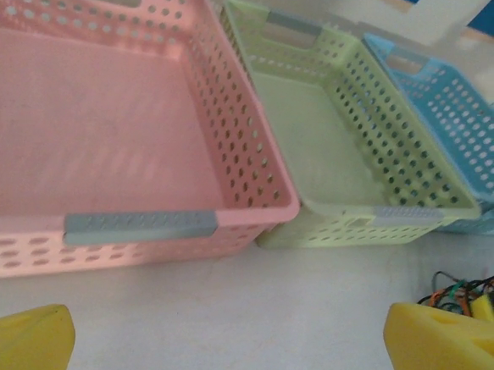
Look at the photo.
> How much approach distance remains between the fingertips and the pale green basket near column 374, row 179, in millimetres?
313
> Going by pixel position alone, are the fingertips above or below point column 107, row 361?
above
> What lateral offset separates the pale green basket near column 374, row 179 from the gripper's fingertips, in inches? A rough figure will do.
7 to the right
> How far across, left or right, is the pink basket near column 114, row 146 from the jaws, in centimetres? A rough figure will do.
10 to the left
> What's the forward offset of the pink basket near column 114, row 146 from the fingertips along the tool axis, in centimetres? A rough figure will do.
22
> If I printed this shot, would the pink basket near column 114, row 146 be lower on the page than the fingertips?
no
